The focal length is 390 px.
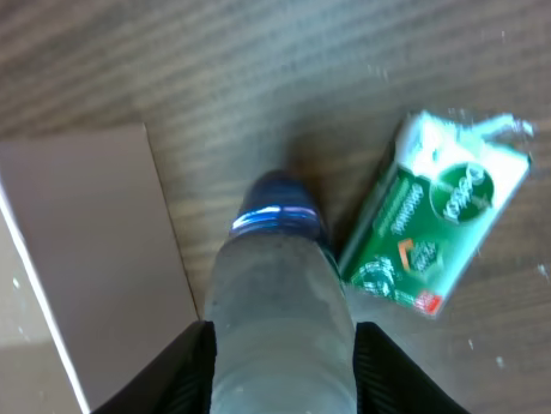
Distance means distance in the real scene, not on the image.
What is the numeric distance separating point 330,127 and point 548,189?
11.4 centimetres

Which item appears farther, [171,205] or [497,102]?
[171,205]

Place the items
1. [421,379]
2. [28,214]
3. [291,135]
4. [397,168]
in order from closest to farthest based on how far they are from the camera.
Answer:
[421,379] < [28,214] < [397,168] < [291,135]

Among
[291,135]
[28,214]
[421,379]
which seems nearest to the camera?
[421,379]

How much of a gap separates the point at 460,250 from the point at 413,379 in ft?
0.42

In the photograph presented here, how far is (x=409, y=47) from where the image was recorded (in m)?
0.18

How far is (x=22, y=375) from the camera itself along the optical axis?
0.846ft

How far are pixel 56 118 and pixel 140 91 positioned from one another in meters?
0.05

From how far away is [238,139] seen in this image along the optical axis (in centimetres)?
20.3

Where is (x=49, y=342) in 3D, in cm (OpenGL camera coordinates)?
(-14.4, -8.6, -24.8)

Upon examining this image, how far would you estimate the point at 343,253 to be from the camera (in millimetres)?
197

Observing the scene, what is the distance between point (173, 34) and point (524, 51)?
6.64 inches

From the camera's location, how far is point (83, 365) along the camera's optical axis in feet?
0.45

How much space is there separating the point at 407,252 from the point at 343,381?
0.10m

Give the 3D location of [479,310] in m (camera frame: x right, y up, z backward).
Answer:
(0.113, -0.057, -0.214)

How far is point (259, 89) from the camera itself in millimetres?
196

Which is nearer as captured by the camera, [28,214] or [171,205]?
[28,214]

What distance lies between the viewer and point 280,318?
0.314ft

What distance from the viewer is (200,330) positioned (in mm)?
86

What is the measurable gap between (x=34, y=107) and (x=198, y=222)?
0.11 meters

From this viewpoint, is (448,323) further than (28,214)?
Yes

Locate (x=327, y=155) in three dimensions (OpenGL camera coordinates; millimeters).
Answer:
(27, 27, -201)

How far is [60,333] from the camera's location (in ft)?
0.43
